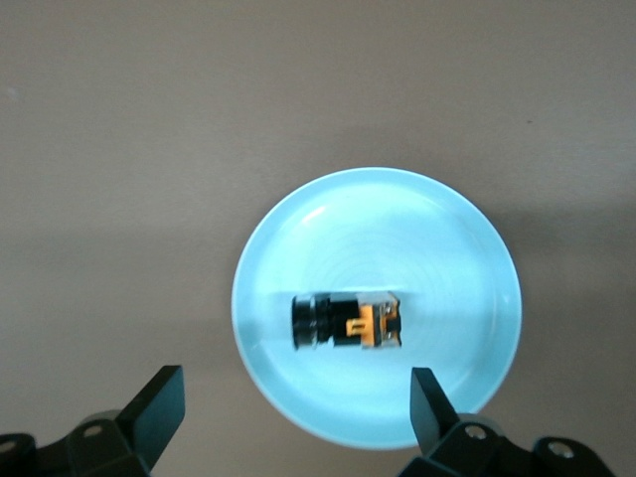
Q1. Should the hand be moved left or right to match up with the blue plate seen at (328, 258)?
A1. Right!

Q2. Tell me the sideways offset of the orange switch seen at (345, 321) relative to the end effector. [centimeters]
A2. Approximately 2.4 centimeters to the right.

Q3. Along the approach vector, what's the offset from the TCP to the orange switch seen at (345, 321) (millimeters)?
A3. 65 millimeters forward.

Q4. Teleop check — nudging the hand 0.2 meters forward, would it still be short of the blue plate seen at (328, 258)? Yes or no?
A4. No

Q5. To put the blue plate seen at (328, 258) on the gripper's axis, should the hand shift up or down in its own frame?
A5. Move up.

